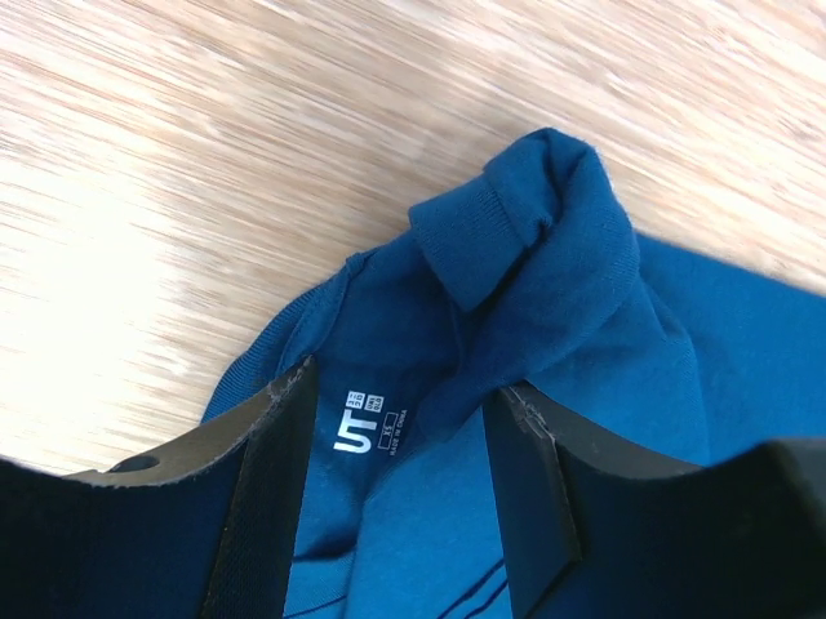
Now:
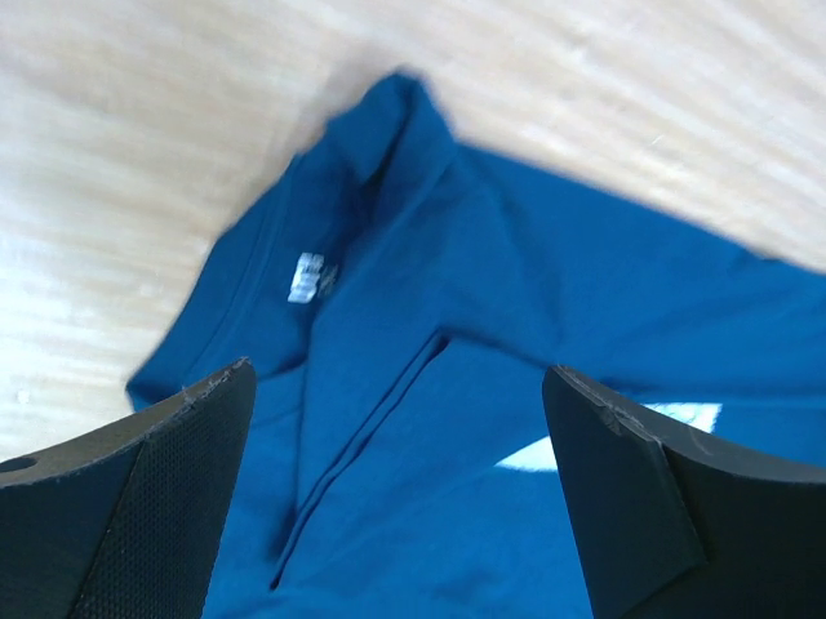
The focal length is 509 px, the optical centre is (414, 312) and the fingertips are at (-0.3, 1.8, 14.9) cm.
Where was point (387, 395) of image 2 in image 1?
[470, 594]
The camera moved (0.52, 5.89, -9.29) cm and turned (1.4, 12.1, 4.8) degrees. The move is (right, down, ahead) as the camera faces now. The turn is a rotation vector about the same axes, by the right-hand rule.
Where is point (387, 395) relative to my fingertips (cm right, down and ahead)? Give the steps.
Match in image 1: (470, 594)
Lens distortion: small
Corrected for the turn = (470, 594) rotated by (-1.4, -12.1, -4.8) degrees = (386, 608)
Shift in y = 608 − 395 = 213 px
Pixels from centre = 608 − 312 = 296 px
Depth = (focal length × move down − pixels from centre × move ahead) / shift = (509 × 5.89 − 296 × (-9.29)) / 213 = (2998.01 − (-2749.84)) / 213 = 5747.85 / 213 = 27.0 cm
Right of the camera = (x − centre x) × depth / focal length = (387 − 414) × 27.0 / 509 = -1.4 cm
Down from the camera = (y − centre y) × depth / focal length = (395 − 312) × 27.0 / 509 = 4.4 cm
Offset = (right, down, depth) − fingertips = (-1.4, 4.4, 27.0) − (-0.3, 1.8, 14.9) = (-1.1, 2.6, 12.1) cm
If I closed now, would that point be between the fingertips? no
